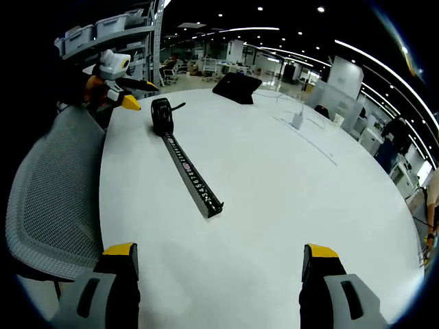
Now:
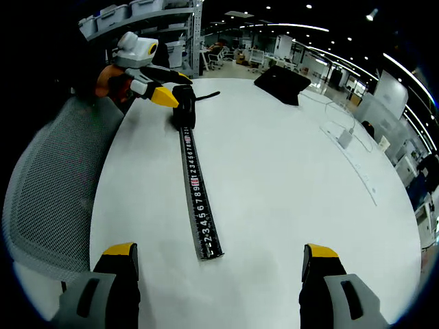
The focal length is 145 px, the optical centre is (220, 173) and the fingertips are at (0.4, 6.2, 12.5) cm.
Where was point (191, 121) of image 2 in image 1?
[170, 128]
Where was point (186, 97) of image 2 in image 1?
[165, 107]
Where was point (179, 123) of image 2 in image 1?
[160, 131]
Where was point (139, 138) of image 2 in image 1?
[128, 146]
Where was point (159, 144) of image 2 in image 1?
[147, 150]
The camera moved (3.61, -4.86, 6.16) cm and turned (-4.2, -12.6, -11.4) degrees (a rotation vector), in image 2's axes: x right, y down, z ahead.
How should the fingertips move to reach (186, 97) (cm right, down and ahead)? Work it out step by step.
Match in image 1: (165, 107)
Lens distortion: too large to triangulate
Depth ≈ 25.6 cm
Right of the camera ≈ -6.7 cm
Down from the camera ≈ -15.2 cm
Offset = (right, down, depth) − fingertips = (-6.7, -15.2, 25.6) − (0.4, 6.2, 12.5) = (-7.1, -21.4, 13.1) cm
If I closed now, would that point be between the fingertips? no
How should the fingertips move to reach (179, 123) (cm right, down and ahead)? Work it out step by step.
Match in image 1: (160, 131)
Lens distortion: too large to triangulate
Depth ≈ 27.6 cm
Right of the camera ≈ -8.4 cm
Down from the camera ≈ -10.3 cm
Offset = (right, down, depth) − fingertips = (-8.4, -10.3, 27.6) − (0.4, 6.2, 12.5) = (-8.8, -16.5, 15.1) cm
If I closed now, would that point be between the fingertips? no
